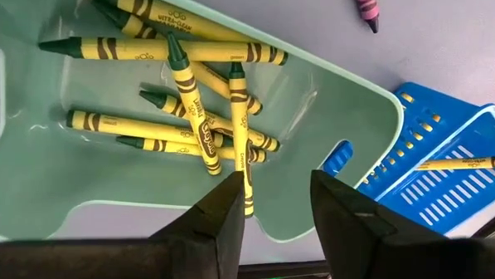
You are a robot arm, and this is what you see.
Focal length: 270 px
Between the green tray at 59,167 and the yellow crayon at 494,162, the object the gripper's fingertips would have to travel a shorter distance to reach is the green tray.
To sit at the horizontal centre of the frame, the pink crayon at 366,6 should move left.
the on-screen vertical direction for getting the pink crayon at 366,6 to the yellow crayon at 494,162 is down
